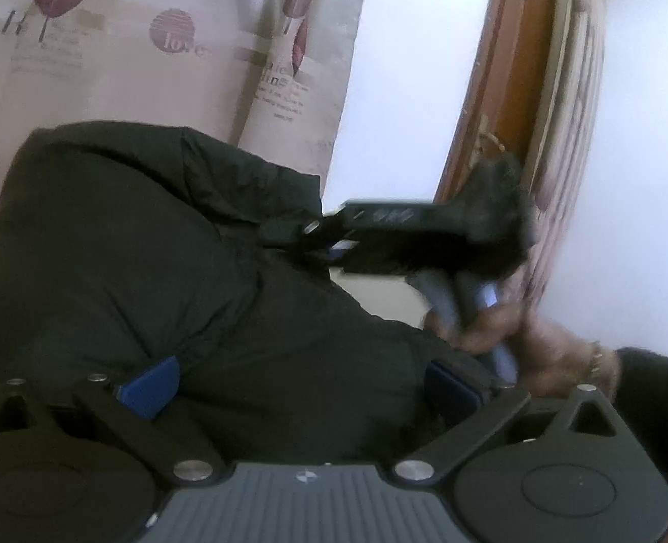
| point [422, 214] observed depth (centimeters) | 22 |
| point [494, 434] distance to camera (centimeters) | 7 |
| point [431, 144] z distance from camera (centimeters) | 103 |
| farther from viewpoint point [437, 191] vs point [442, 62] | point [437, 191] |
